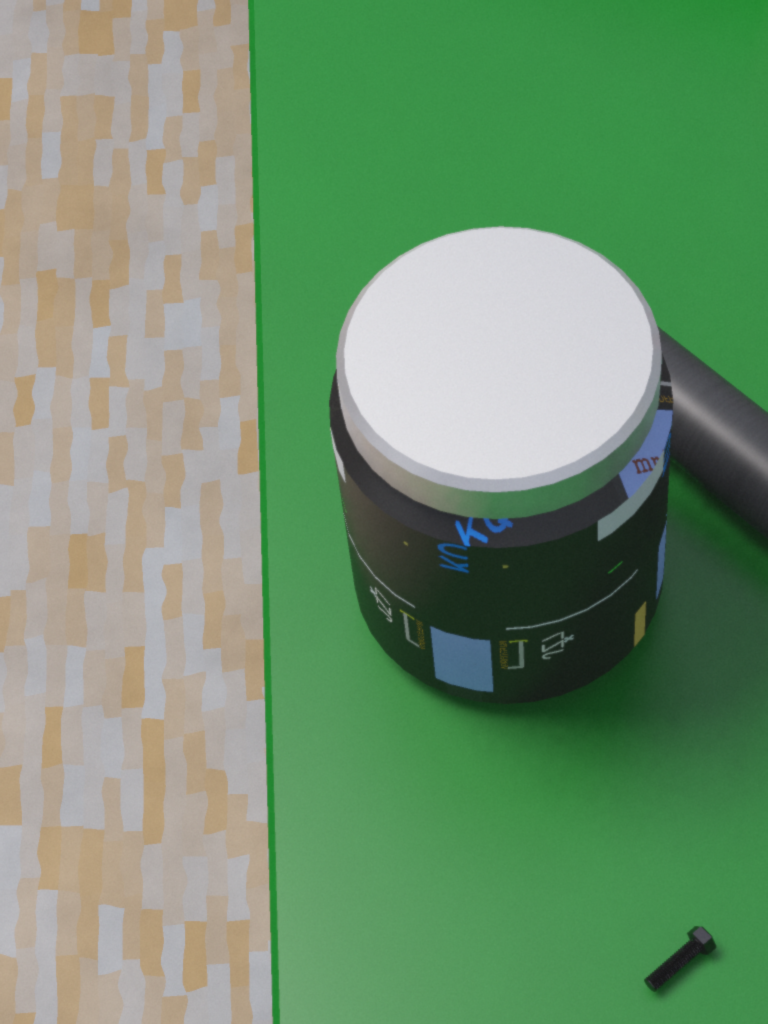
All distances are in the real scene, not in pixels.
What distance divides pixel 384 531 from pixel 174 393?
1119 mm

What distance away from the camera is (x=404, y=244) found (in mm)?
698

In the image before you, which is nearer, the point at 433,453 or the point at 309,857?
the point at 433,453

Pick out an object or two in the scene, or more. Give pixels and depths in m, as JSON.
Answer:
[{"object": "jar", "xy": [503, 462], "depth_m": 0.538}]

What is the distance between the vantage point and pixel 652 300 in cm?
68.2

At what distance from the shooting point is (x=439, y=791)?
608mm

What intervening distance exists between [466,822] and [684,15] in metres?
0.267

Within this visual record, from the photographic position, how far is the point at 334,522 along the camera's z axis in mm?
651

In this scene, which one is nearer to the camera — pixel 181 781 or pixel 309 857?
pixel 309 857

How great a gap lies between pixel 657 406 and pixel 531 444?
35 mm

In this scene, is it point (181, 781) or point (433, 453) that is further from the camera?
point (181, 781)

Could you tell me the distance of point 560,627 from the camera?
584mm

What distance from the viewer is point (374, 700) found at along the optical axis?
62.3 cm

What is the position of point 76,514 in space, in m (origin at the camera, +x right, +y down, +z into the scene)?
(-0.200, 0.002, 1.626)

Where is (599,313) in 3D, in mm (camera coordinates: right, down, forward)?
(48, -44, 557)

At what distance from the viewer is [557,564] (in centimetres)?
56.0

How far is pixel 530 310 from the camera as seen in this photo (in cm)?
55.9

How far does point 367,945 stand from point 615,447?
13.7cm
